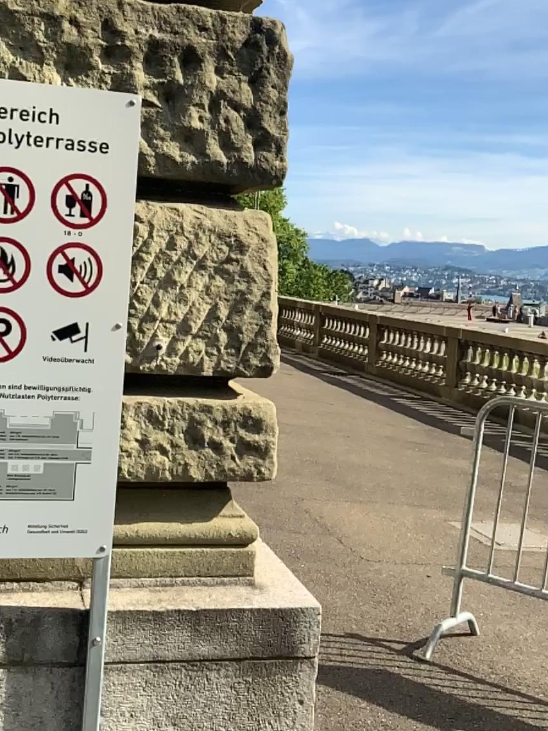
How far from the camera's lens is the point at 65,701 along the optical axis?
8.34ft

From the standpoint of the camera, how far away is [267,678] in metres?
2.67

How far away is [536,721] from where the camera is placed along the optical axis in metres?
3.90

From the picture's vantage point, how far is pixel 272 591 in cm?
270

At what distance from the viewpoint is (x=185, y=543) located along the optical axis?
274 centimetres

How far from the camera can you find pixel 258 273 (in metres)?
2.80

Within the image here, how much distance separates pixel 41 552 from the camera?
2400 millimetres

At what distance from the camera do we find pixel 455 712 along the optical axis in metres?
3.91

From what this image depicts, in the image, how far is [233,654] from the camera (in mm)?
2631
